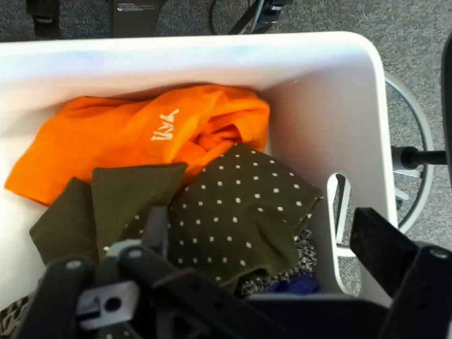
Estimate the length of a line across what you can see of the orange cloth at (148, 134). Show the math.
Real span ≈ 22.2 cm
Edges: (17, 160), (269, 112)
Span in pixels = √((269 − 17)² + (160 − 112)²) = 257 px
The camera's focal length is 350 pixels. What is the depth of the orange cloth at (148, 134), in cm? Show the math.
Depth = focal length × real span / span in pixels = 350 × 22.2 / 257 = 30.2 cm
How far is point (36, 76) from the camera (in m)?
0.23
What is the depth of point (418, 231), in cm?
123.5
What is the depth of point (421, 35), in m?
1.23
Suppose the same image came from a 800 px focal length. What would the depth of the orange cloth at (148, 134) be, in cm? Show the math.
Depth = focal length × real span / span in pixels = 800 × 22.2 / 257 = 69.1 cm
